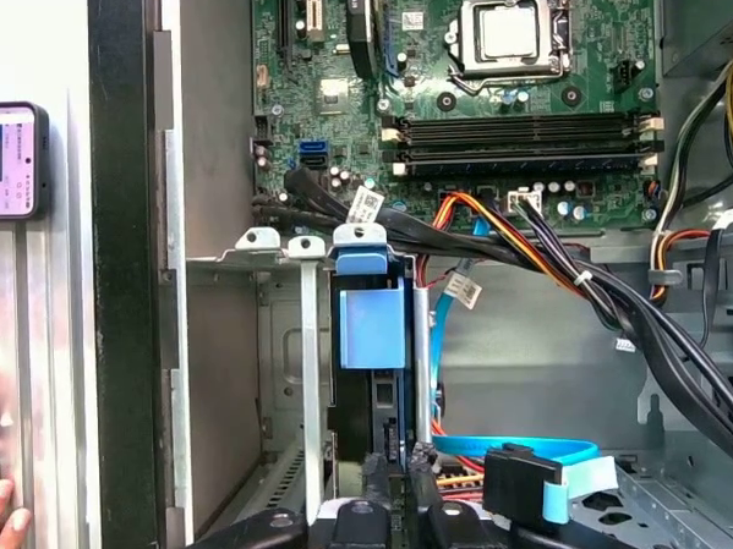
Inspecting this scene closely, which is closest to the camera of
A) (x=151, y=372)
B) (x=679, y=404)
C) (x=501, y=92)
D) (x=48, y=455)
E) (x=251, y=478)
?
(x=151, y=372)

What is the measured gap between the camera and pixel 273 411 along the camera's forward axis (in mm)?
314

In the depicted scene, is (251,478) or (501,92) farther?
(501,92)

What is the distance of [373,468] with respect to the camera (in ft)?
0.478

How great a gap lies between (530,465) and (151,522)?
0.381 feet

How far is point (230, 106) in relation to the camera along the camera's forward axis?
26.8 cm

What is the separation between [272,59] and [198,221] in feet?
0.477

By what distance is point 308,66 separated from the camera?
0.999 feet

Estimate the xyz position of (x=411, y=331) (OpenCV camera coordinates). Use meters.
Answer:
(0.016, 0.020, 0.170)

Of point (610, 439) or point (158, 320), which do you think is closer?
point (158, 320)

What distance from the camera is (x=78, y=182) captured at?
0.333 m

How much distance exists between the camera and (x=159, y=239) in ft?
0.497

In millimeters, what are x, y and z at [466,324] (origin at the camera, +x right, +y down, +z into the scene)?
(65, 33, 313)

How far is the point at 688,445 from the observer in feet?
0.874

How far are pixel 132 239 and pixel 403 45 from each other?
0.223m

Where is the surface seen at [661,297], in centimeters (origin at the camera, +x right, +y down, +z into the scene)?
(16.2, 1.3, 26.4)

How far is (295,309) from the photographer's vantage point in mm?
318

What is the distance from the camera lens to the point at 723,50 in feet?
0.871

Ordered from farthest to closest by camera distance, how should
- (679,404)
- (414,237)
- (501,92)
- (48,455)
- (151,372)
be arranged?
(48,455) → (501,92) → (414,237) → (679,404) → (151,372)

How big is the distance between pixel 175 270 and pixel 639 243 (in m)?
0.269

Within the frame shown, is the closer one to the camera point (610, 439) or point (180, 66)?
point (180, 66)

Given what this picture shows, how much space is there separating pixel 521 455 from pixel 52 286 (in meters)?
0.342
